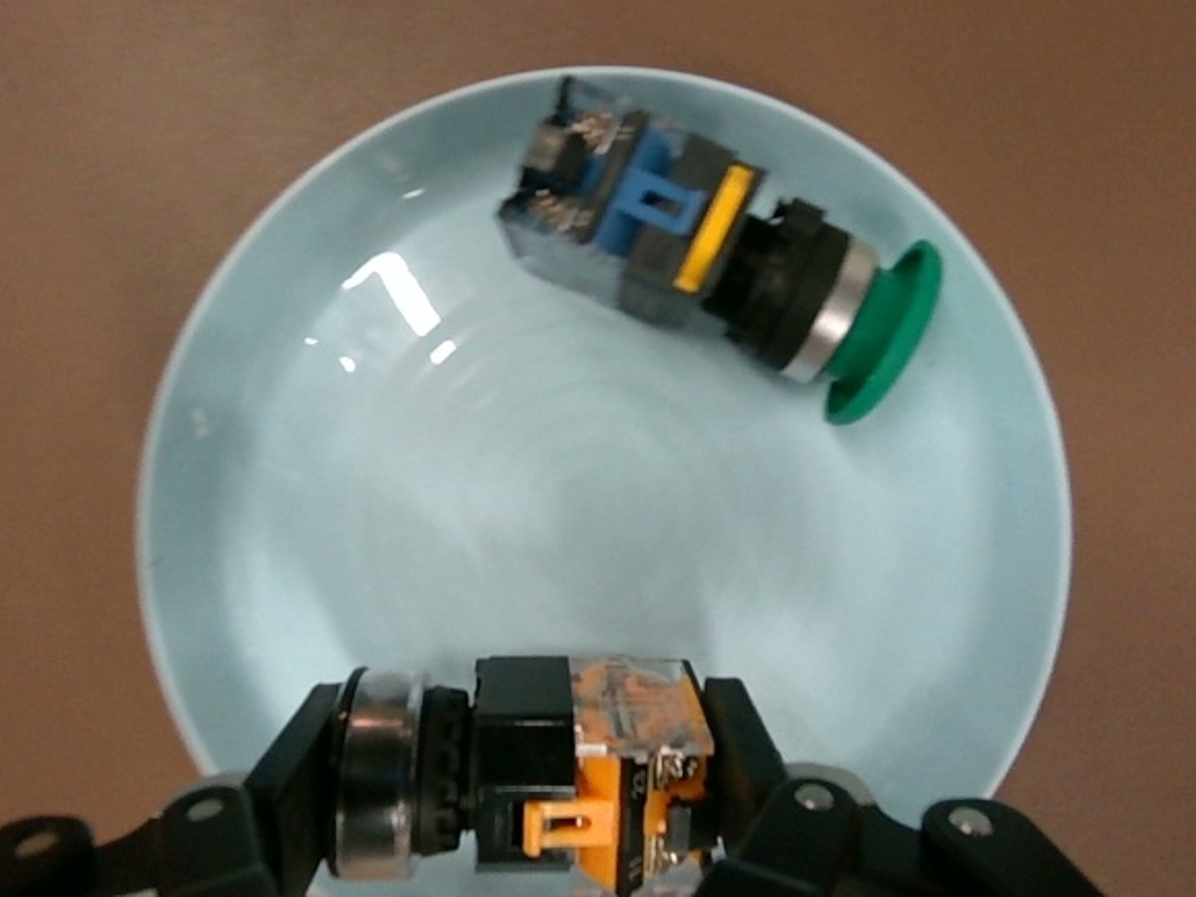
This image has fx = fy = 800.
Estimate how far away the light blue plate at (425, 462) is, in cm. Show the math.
Real span ≈ 18.2 cm
Edges: (157, 401), (1062, 465)
Span in pixels = √((1062 − 157)² + (465 − 401)²) = 907 px
Distance from the camera = focal length × real span / span in pixels = 800 × 18.2 / 907 = 16.1 cm
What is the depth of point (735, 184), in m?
0.140
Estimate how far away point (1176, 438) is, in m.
0.173
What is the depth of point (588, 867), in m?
0.125
